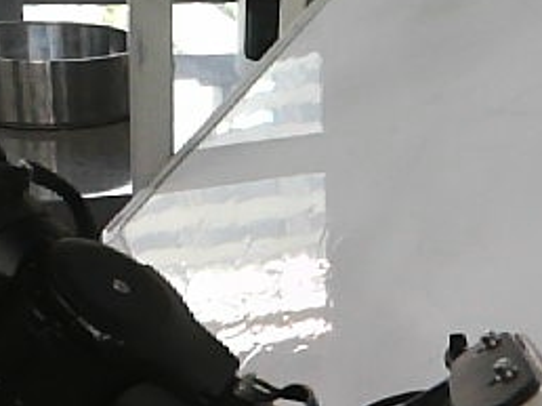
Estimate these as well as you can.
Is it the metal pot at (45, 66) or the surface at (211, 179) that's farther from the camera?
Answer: I'd go with the metal pot at (45, 66).
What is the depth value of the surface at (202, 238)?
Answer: Looks like 0.813 metres.
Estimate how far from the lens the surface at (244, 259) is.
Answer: I'd say 0.744 metres.
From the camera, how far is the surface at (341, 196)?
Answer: Its depth is about 0.693 metres.
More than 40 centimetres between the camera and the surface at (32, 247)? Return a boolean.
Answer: False
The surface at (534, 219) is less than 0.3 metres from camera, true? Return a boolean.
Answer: False
